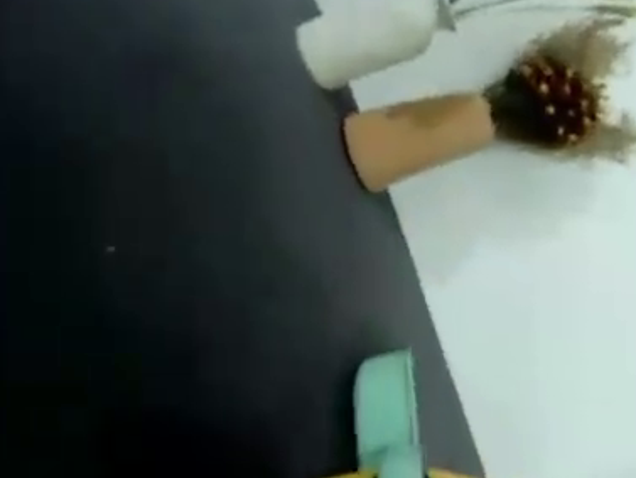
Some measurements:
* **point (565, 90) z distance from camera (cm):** 24.5
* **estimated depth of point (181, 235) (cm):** 11.2
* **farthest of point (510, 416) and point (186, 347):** point (510, 416)
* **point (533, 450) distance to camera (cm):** 59.3
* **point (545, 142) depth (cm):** 29.6
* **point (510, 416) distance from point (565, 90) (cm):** 62.7
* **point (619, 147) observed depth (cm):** 31.1
